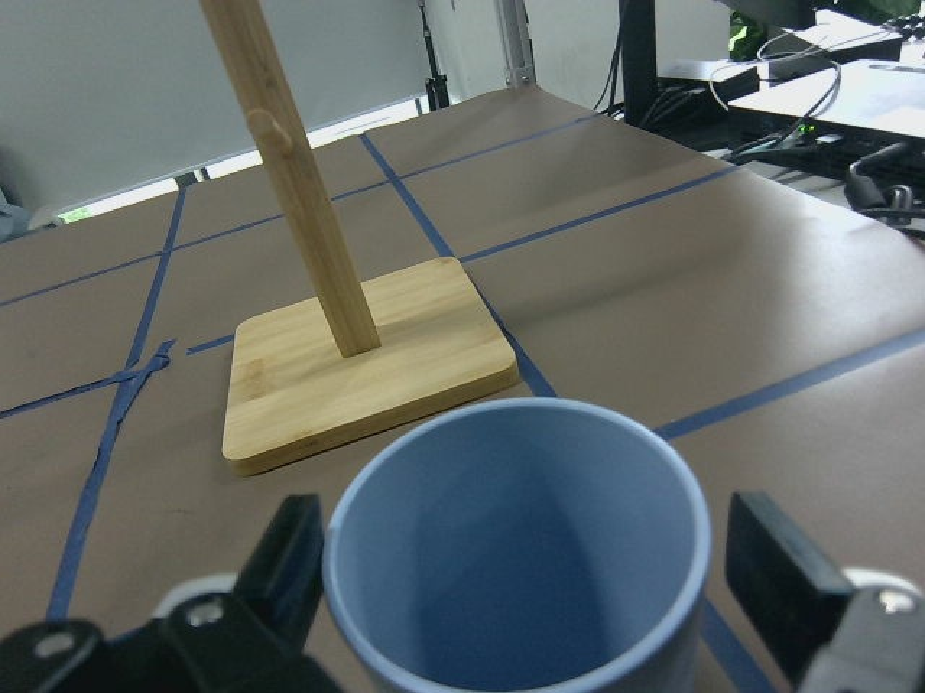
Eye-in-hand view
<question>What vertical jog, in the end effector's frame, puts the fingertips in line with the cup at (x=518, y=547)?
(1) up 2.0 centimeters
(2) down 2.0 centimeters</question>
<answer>2</answer>
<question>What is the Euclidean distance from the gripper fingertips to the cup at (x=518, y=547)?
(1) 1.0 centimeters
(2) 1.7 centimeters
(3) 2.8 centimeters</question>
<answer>3</answer>
